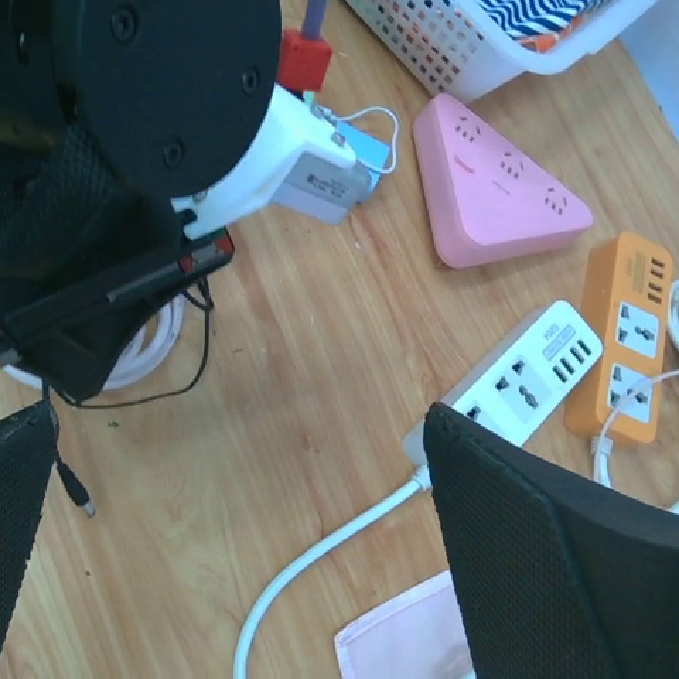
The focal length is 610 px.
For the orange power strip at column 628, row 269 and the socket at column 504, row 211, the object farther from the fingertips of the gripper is the orange power strip.
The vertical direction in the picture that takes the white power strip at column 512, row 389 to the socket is up.
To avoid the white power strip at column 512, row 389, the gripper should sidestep left.
